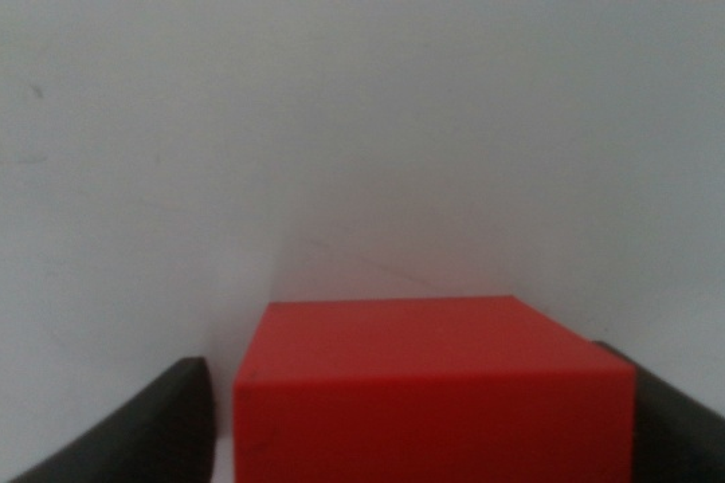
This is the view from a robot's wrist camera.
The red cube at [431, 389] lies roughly 0.037 meters from the fingertips.
